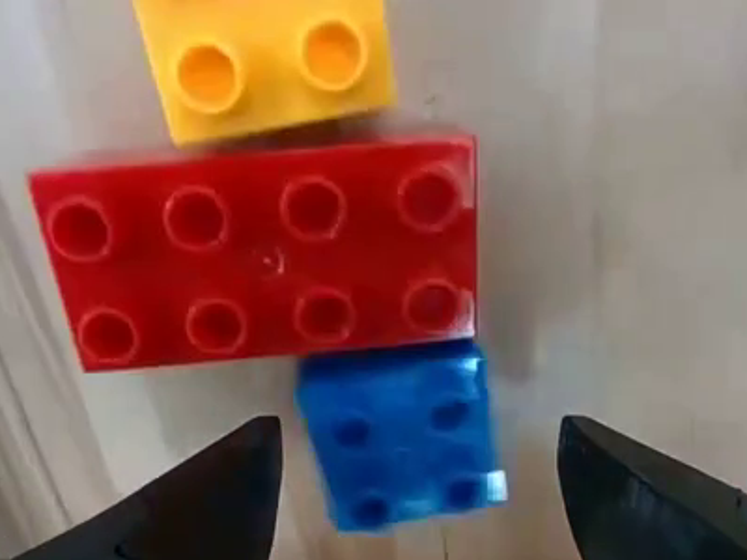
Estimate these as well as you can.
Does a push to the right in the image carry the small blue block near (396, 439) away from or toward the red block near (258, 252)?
away from
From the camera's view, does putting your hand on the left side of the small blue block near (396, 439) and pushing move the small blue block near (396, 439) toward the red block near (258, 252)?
no
